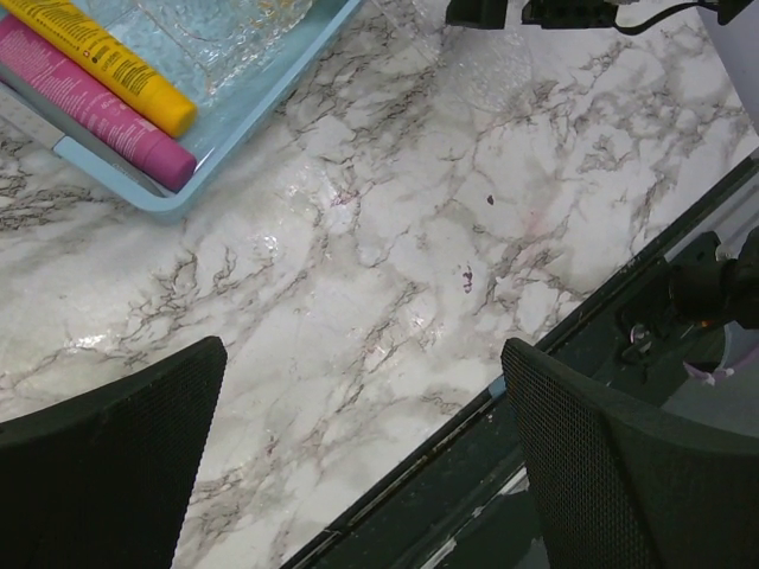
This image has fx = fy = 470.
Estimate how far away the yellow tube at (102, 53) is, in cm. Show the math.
Real span ≈ 2.8 cm
Edges: (88, 73), (114, 39)
Span in pixels = √((114 − 88)² + (73 − 39)²) = 43 px
Depth = focal length × real span / span in pixels = 470 × 2.8 / 43 = 30.6 cm
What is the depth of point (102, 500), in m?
0.086
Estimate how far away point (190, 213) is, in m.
0.338
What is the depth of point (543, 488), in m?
0.112
